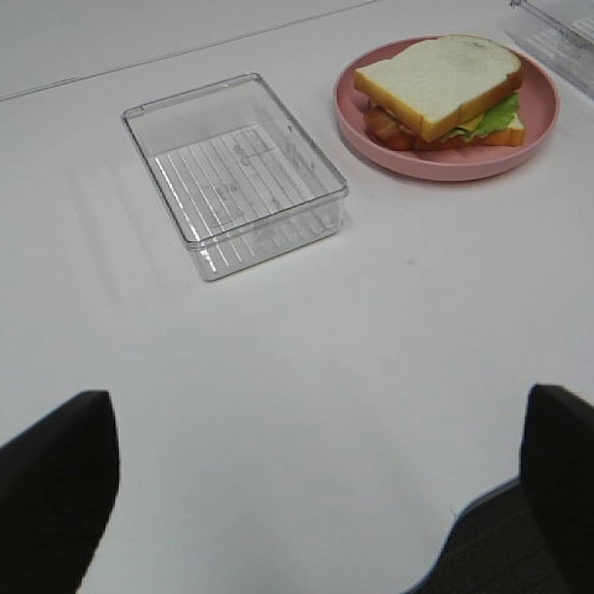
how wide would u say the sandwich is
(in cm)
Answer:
13.4 cm
